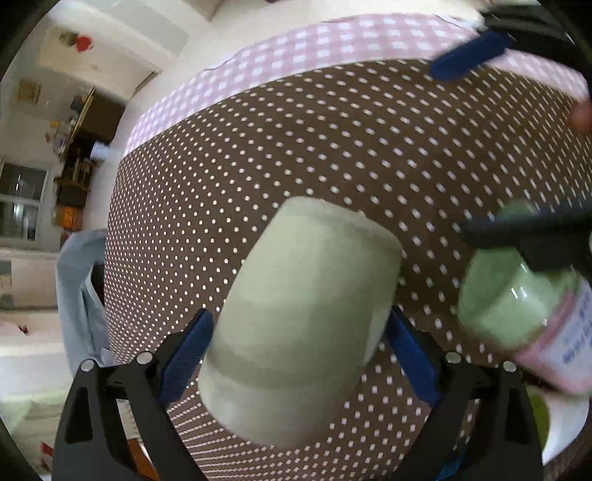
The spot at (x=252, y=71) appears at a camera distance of 19 cm.
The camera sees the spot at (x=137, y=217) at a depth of 25 cm.
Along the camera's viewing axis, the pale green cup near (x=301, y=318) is 8 cm out.
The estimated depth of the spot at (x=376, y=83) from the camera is 14 cm.
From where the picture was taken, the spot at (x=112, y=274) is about 28 cm away.
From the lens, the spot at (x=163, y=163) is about 24 cm away.
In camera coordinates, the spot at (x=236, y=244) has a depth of 17 cm.
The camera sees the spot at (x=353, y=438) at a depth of 12 cm.
